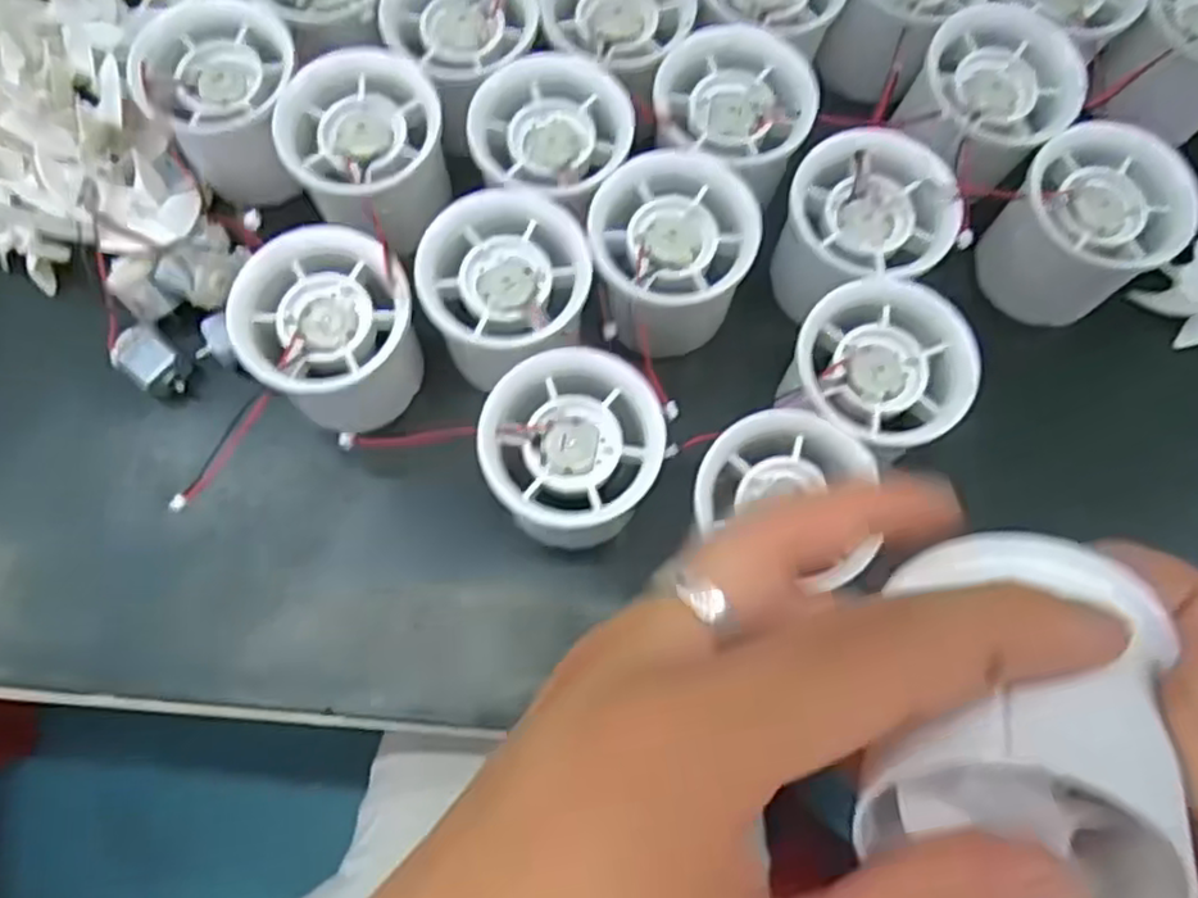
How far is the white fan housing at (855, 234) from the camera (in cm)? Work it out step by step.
Endpoints: (934, 153), (788, 317)
Actual size ≈ 7.9 cm
Size in pixels = sqrt((934 - 788)^2 + (317 - 153)^2) = 220 px
Focal length ≈ 870 px
Distance = focal length * actual size / size in pixels = 870 * 7.9 / 220 = 31.2 cm
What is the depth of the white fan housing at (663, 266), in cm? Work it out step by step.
Endpoints: (674, 148), (674, 357)
Actual size ≈ 7.3 cm
Size in pixels = 357 - 148 = 209 px
Distance = focal length * actual size / size in pixels = 870 * 7.3 / 209 = 30.4 cm
